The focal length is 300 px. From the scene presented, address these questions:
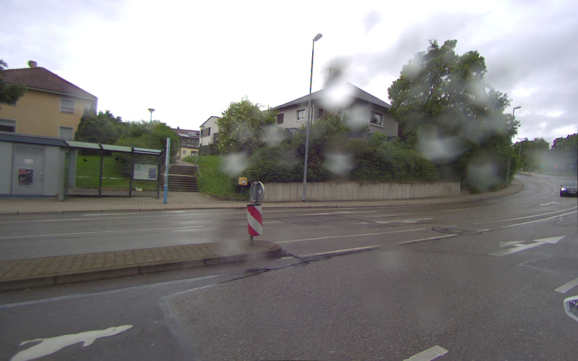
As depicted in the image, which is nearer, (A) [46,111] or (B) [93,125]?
(B) [93,125]

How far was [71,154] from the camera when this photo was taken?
18774mm

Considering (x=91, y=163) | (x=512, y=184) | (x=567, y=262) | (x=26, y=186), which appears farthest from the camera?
(x=512, y=184)

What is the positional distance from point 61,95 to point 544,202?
44.4 metres

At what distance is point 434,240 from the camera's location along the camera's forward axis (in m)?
7.49

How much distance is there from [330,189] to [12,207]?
16.5 metres

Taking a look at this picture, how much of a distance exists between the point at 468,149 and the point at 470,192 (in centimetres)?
446

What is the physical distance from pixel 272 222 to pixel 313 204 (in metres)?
11.0

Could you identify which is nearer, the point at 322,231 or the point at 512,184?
the point at 322,231

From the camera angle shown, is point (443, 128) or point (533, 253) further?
point (443, 128)

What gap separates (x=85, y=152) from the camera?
28.9 meters

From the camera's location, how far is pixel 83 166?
72.6 ft

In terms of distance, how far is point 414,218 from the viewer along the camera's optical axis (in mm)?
11712

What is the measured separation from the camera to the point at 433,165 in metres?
26.8

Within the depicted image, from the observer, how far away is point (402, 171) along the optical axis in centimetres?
2425

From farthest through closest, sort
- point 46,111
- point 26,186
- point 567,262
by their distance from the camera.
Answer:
1. point 46,111
2. point 26,186
3. point 567,262

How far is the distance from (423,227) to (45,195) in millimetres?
17613

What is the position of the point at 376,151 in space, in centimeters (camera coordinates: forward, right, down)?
(2230, 641, -225)

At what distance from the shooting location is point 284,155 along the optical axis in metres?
19.6

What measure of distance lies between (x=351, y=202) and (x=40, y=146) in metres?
17.6

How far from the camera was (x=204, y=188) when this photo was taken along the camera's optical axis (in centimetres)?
2199

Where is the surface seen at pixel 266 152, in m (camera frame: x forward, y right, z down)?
(19.33, -1.61, -1.87)

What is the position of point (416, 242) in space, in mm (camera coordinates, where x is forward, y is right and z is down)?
(7248, 3061, 1410)
